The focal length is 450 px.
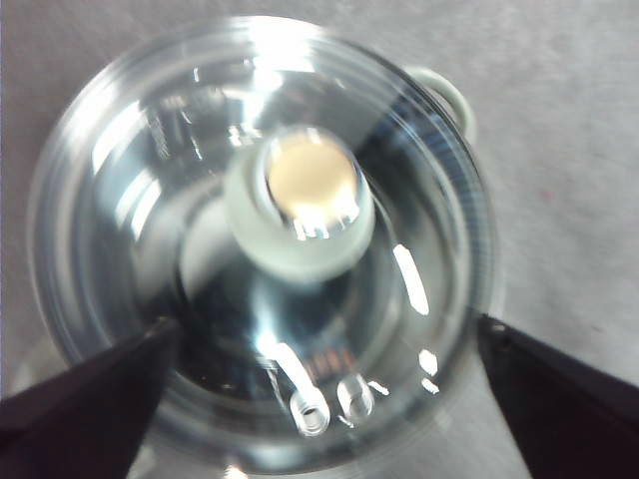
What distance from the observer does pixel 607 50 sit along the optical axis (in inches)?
20.66

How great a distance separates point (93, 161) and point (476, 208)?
0.22m

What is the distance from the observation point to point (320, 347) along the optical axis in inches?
12.65

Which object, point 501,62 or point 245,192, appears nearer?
point 245,192

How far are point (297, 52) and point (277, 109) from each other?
36 millimetres

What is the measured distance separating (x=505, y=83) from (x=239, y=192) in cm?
39.0

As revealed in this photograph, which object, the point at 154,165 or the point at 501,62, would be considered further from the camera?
the point at 501,62

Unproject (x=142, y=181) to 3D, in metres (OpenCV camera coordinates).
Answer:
(-0.105, -0.034, 0.259)

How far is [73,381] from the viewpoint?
0.302 feet

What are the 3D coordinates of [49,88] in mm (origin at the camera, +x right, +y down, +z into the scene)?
(-224, -123, 367)

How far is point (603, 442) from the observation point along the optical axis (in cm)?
8.2

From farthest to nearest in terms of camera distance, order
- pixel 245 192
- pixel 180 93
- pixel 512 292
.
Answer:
pixel 512 292
pixel 180 93
pixel 245 192

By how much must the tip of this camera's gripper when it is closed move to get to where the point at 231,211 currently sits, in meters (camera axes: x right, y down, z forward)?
(-0.042, -0.040, 0.064)

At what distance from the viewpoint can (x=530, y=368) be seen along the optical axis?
0.341ft

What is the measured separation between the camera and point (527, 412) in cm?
10.7

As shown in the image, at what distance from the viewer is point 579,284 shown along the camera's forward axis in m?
0.43

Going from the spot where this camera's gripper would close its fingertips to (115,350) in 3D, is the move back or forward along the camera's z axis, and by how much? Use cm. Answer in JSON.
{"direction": "back", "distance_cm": 2.5}

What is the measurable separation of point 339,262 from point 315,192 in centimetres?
3.6

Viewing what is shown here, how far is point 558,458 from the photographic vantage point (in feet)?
0.31

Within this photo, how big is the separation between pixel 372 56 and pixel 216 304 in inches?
7.59

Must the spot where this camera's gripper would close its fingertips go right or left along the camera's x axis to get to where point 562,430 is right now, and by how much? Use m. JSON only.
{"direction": "right", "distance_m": 0.049}

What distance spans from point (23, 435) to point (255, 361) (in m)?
0.24

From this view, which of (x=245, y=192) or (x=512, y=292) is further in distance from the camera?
(x=512, y=292)

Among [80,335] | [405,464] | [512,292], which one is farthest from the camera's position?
[512,292]

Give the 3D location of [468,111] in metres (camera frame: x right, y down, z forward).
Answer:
(0.095, -0.087, 0.306)

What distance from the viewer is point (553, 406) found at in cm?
9.7

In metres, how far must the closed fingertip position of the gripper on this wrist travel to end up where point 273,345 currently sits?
0.19
